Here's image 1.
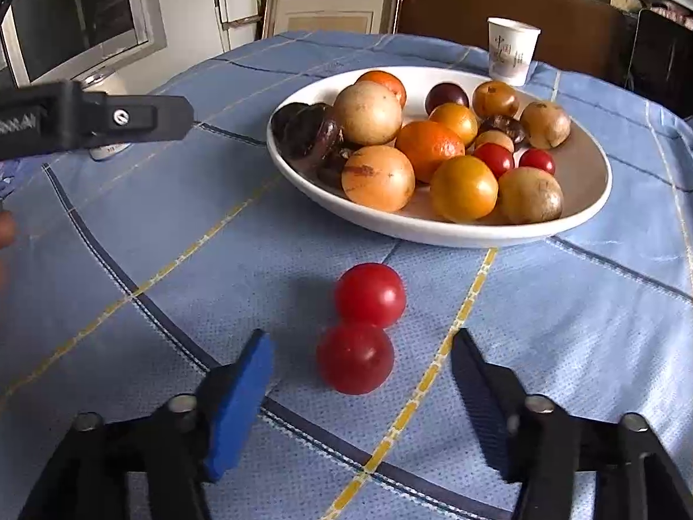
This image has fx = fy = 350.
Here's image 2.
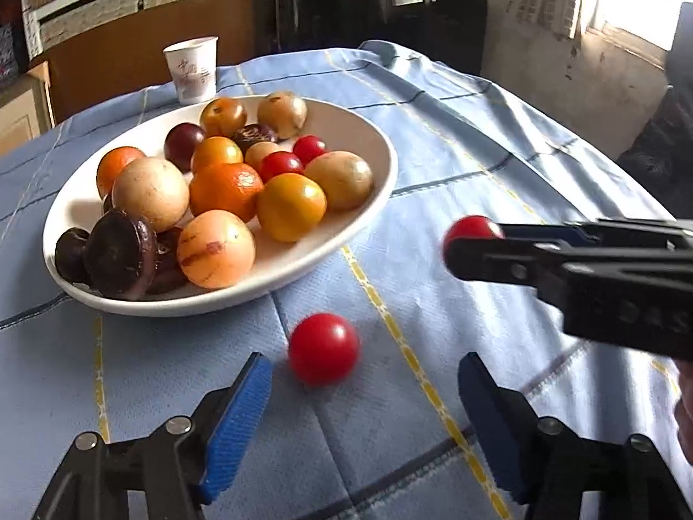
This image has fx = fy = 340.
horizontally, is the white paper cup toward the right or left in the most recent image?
left

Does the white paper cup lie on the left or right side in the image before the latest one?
right

